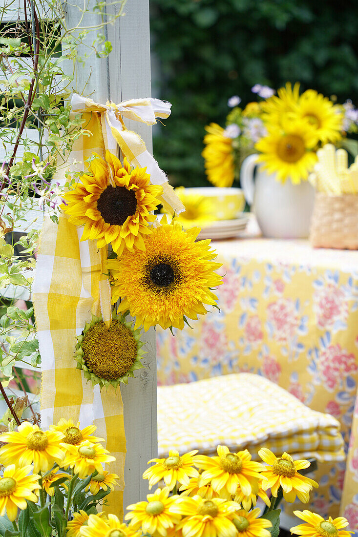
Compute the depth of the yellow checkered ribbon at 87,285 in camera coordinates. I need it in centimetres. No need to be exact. 90
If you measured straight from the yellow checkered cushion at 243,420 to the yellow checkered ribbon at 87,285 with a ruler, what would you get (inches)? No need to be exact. 20
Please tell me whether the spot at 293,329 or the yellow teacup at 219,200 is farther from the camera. yellow teacup at 219,200
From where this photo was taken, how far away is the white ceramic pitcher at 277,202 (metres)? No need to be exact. 1.72
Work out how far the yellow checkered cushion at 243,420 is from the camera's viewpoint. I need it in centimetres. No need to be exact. 130
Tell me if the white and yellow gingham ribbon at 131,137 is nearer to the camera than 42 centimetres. No.
